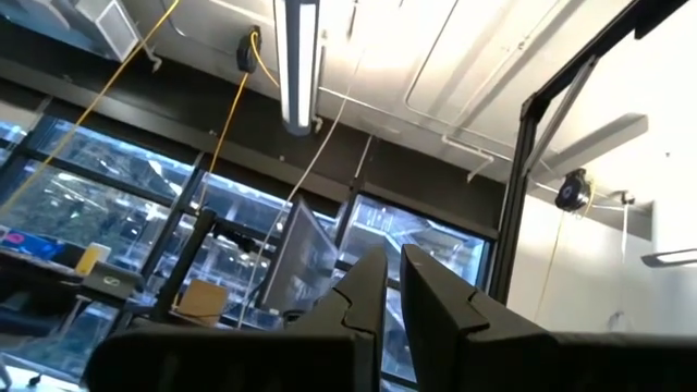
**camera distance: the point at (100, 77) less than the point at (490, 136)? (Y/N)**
N

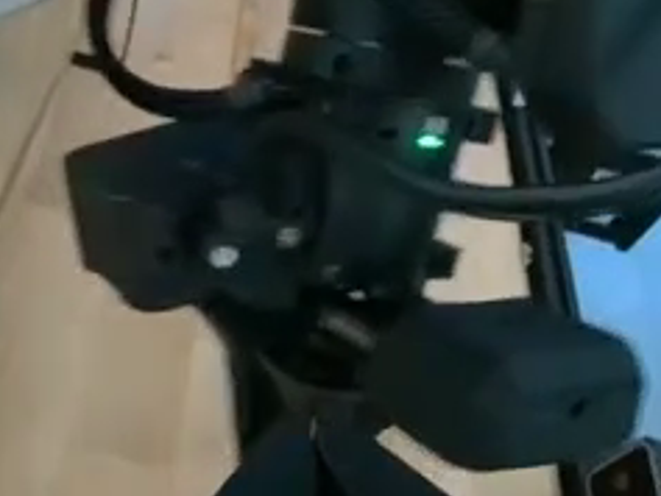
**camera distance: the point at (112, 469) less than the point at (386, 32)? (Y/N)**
N

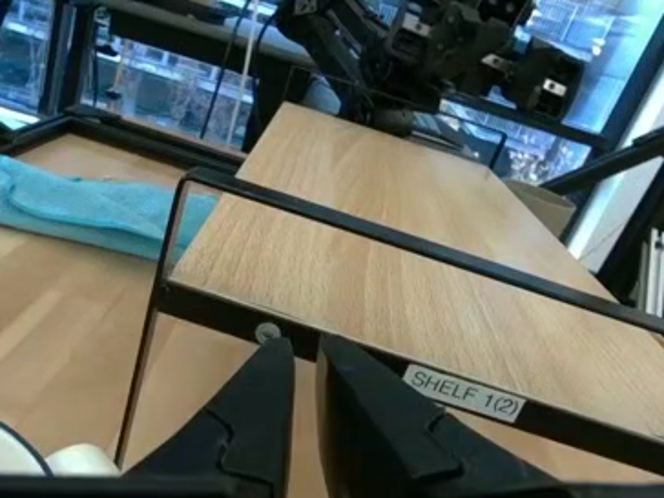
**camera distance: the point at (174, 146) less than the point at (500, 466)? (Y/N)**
N

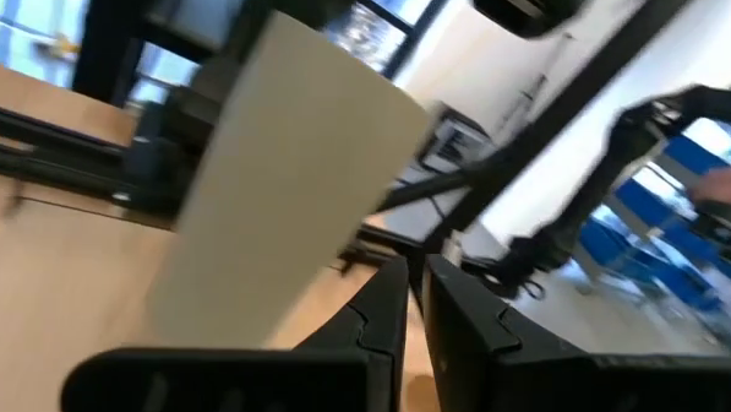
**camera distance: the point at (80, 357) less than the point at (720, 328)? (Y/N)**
Y

